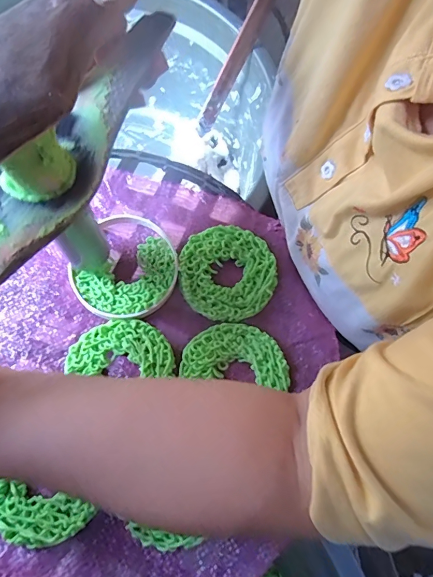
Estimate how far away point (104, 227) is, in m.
0.318
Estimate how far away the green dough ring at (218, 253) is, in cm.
32.5
